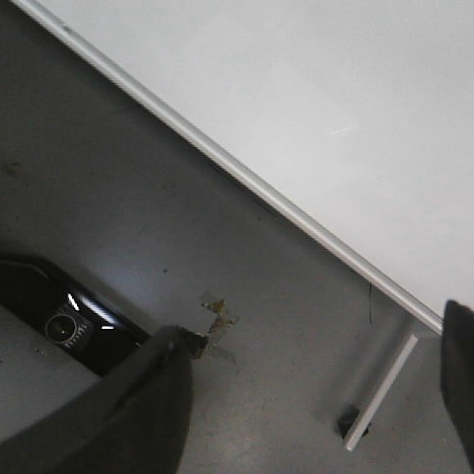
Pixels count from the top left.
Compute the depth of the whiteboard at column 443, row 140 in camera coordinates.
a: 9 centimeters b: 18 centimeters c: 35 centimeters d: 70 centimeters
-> c
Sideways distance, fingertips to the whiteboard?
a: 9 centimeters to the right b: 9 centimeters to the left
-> a
